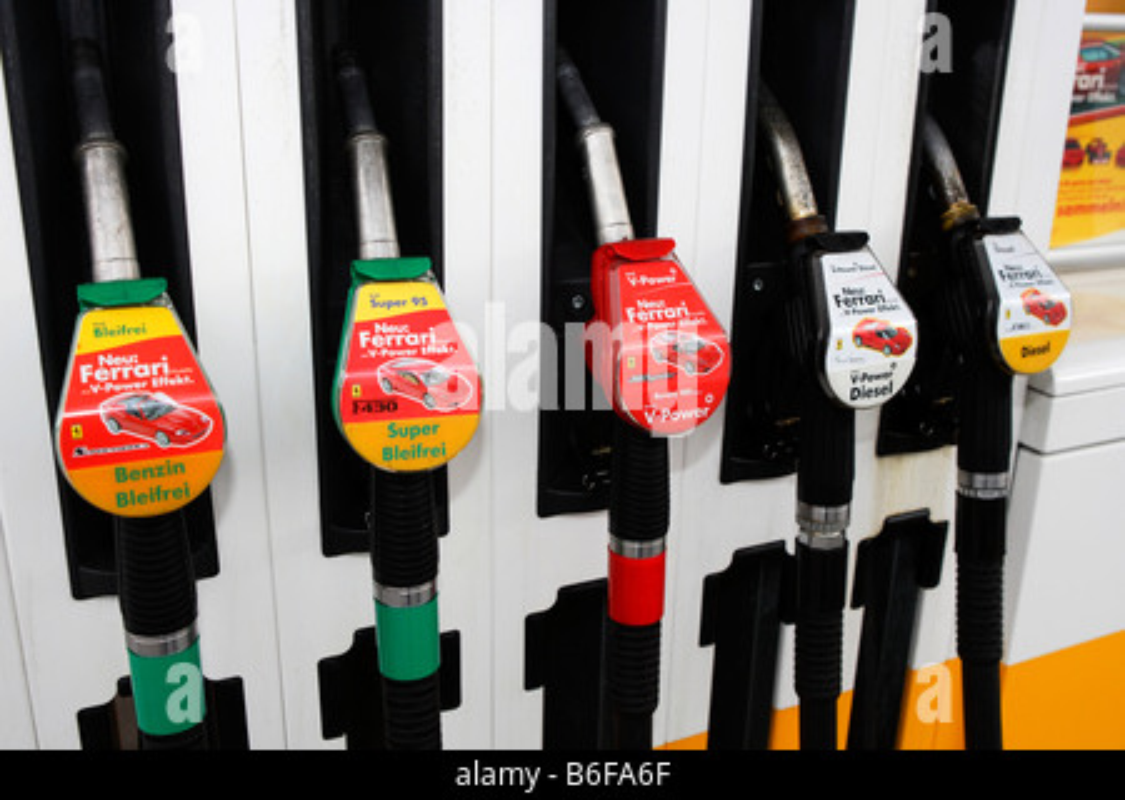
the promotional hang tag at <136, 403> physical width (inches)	4.3
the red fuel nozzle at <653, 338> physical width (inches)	4.0
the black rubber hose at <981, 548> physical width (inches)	1.8
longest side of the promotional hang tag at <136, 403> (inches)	6.5
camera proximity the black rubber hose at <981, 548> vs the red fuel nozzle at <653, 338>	red fuel nozzle
